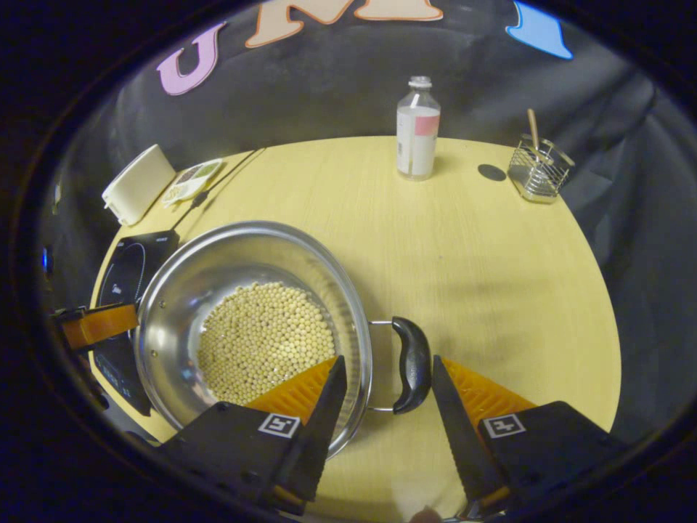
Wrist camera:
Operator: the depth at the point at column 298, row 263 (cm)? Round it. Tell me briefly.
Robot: From the viewpoint of this photo, the point at column 298, row 263 is 23 centimeters away.
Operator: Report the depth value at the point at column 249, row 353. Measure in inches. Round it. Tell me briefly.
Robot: The estimated depth of the point at column 249, row 353 from the camera is 9 inches.
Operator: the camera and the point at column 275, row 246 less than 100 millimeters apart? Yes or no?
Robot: No.
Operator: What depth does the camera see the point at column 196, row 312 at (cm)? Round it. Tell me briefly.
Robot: The point at column 196, row 312 has a depth from the camera of 25 centimeters.
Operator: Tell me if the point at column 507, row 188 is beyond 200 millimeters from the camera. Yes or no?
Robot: Yes.
